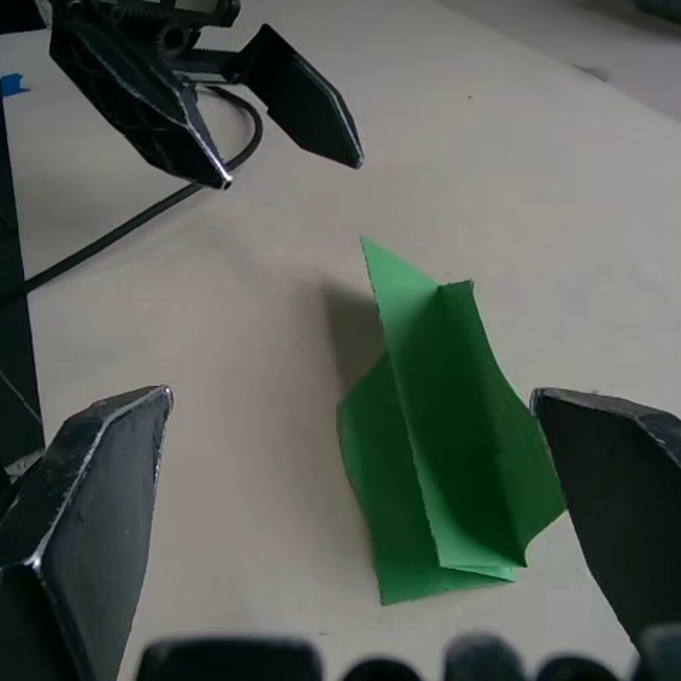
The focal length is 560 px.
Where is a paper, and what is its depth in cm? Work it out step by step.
Position in the image: (443, 450)
Edge pixels: (392, 254), (481, 584)
Size in pixels = √((481 - 392)² + (584 - 254)²) = 342 px
Physical size ≈ 13.1 cm
Distance = focal length × physical size / size in pixels = 560 × 13.1 / 342 = 21.5 cm
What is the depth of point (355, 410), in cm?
21.6
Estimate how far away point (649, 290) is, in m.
0.242
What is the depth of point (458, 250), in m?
0.270
